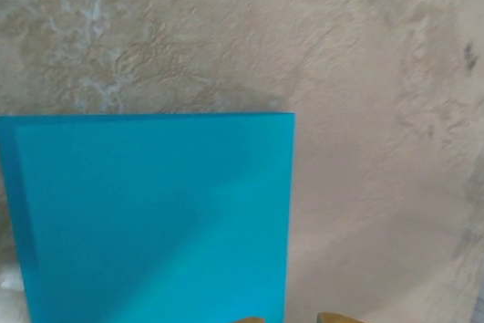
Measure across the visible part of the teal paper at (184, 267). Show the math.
Real span: about 9.6 cm
Edges: (22, 267), (285, 267)
Span in the image = 285 - 22 = 263 px
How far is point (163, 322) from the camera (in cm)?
11.7
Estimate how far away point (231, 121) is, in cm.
11.5
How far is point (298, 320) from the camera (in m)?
0.201
